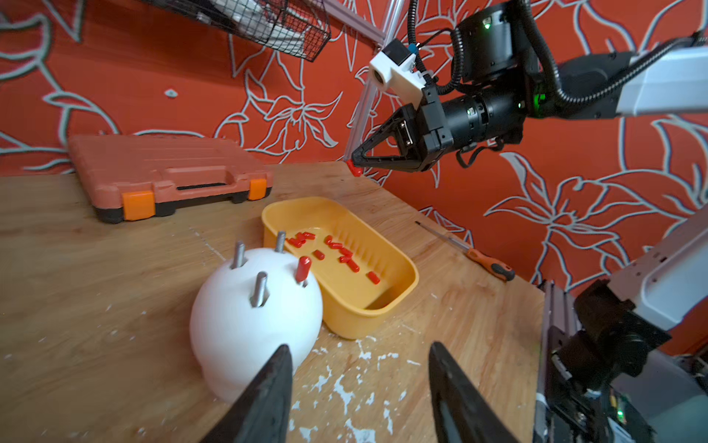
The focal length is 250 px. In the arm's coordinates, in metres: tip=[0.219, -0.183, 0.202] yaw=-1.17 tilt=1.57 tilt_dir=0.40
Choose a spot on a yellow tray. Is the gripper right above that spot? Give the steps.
Yellow tray: at (347, 289)
Spot straight below the gripper: below the picture
Offset right in the picture ~ 0.041 m
Offset up in the picture ~ 0.235 m
Picture right, in the arm's axes = (cos(yaw), sin(yaw)) = (cos(-1.17), sin(-1.17)) = (0.390, -0.921)
Picture up, in the arm's axes = (-sin(yaw), cos(yaw)) = (0.921, 0.390)
Move = offset right * picture right + offset up * picture up = 0.041 * (0.390, -0.921) + 0.235 * (0.921, 0.390) = (0.232, 0.054) m
Target = tip + move = (0.219, -0.183) + (0.232, 0.054) = (0.451, -0.129) m
Distance to move = sqrt(0.232**2 + 0.054**2) = 0.238 m
Lined up (within 0.02 m)? 0.238 >= 0.02, so no
